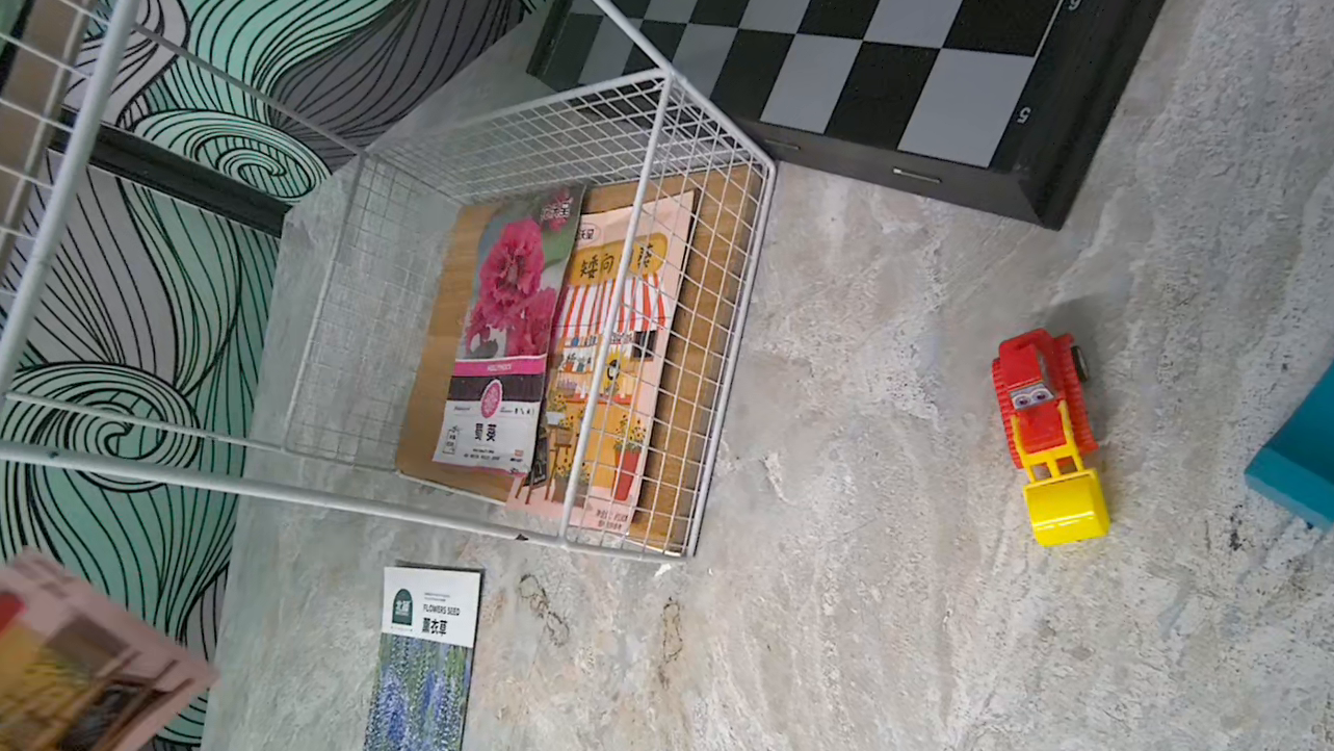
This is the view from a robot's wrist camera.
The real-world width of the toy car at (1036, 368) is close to 28 mm.
